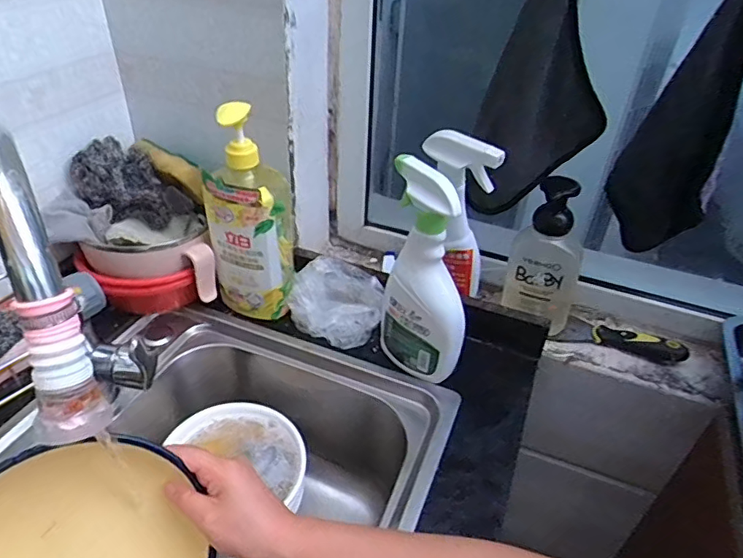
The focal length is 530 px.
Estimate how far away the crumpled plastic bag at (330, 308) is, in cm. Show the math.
Edges: (293, 282), (379, 323)
Physical size across the line of sight ≈ 12.3 cm
Size in pixels = sqrt((379 - 293)^2 + (323 - 282)^2) = 95 px
Distance = focal length * physical size / size in pixels = 530 * 12.3 / 95 = 68.6 cm
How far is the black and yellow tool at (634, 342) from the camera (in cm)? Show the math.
Edges: (591, 332), (689, 356)
Physical size across the line of sight ≈ 12.9 cm
Size in pixels = sqrt((689 - 591)^2 + (356 - 332)^2) = 101 px
Distance = focal length * physical size / size in pixels = 530 * 12.9 / 101 = 67.7 cm
